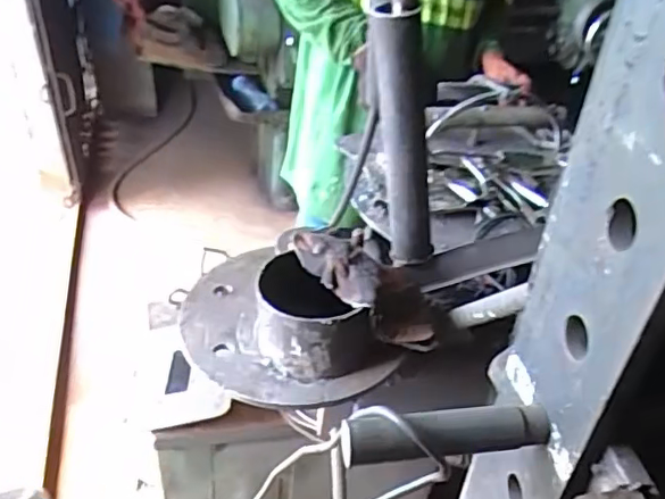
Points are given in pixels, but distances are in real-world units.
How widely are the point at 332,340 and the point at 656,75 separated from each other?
1.097ft

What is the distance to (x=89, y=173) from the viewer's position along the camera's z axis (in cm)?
273.1

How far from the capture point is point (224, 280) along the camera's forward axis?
70.8 cm

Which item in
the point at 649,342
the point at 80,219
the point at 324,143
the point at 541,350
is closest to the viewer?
the point at 649,342

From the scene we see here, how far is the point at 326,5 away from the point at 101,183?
1753 millimetres

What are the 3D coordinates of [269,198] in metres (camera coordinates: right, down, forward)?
(-0.216, -0.175, 2.340)

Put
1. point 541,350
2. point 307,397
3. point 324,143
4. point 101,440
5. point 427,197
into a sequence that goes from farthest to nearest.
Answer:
point 101,440 > point 324,143 > point 427,197 > point 307,397 > point 541,350

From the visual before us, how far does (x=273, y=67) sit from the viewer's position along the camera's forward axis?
2115mm

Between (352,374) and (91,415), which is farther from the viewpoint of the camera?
(91,415)

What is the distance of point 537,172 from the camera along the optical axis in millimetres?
1037

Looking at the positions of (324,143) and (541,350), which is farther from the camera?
(324,143)

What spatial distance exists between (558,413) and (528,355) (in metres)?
0.064

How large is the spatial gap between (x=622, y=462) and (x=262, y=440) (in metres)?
0.650

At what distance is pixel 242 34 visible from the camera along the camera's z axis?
211.1 cm

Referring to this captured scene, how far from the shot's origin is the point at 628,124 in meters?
0.386

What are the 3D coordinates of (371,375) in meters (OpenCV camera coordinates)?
(0.037, 0.120, 0.610)

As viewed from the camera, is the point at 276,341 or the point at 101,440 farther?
the point at 101,440

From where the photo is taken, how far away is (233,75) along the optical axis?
233.5 cm

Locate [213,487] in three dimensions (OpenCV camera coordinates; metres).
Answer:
(-0.191, 0.382, 1.032)

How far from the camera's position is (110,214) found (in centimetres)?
229.2

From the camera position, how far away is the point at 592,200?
42.0 centimetres

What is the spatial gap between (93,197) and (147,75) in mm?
471

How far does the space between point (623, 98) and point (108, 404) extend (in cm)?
190.1
